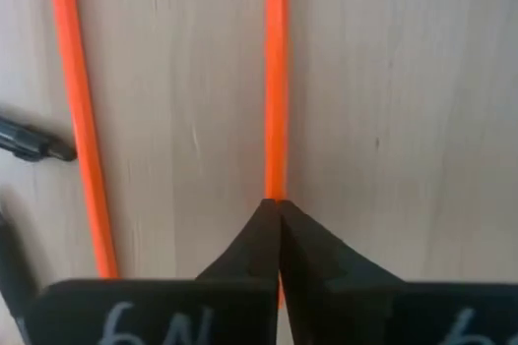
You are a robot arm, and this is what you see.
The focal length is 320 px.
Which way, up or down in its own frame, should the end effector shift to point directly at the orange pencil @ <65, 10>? Move up.
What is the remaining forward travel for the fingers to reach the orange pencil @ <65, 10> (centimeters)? 2.3 centimeters ahead.
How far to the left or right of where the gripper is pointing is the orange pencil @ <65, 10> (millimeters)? It comes to 70 millimeters left.
